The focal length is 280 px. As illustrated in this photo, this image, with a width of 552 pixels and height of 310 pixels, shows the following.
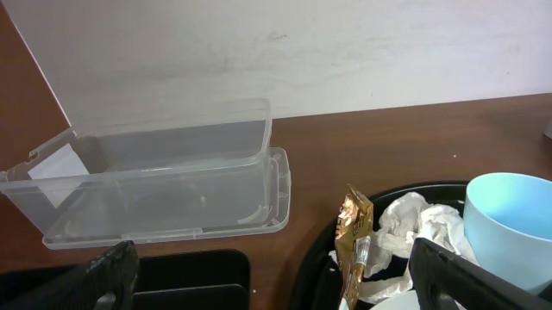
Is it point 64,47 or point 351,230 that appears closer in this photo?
point 351,230

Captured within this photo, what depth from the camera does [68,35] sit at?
1.855ft

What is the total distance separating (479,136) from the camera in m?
0.46

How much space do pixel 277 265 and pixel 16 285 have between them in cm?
25.9

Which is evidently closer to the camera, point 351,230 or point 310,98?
point 351,230

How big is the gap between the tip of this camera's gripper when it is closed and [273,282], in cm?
20.5

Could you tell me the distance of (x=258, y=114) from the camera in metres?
0.62

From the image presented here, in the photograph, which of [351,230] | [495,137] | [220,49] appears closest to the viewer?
[351,230]

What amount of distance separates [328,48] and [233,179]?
14.80 inches

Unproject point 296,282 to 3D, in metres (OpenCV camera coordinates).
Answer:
(0.017, 0.115, 0.253)

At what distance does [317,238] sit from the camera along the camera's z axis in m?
0.29

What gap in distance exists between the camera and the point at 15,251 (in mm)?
361

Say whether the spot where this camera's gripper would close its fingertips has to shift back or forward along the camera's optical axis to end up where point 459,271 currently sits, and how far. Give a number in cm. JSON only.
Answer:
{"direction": "back", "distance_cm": 2.4}

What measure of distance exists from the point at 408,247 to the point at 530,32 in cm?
54.7

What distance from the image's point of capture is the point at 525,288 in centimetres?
21.3

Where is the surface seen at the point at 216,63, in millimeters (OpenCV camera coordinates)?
(-127, -192, 578)

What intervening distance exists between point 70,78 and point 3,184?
0.39 meters

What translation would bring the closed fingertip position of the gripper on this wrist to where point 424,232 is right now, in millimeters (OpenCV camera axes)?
(127, 32, 143)

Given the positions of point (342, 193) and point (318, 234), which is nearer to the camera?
point (318, 234)

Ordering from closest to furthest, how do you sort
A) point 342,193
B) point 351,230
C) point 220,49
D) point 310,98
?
1. point 351,230
2. point 342,193
3. point 220,49
4. point 310,98

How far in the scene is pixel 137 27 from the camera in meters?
0.55

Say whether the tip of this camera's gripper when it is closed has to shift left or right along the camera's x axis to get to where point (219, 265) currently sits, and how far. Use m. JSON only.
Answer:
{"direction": "left", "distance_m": 0.054}

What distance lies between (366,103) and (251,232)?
40.6 centimetres

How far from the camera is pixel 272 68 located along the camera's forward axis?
0.58m

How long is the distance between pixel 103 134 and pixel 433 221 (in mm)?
493

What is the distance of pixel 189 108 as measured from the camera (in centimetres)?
63.1

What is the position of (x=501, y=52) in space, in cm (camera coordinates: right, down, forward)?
(43.8, -20.1, 54.1)
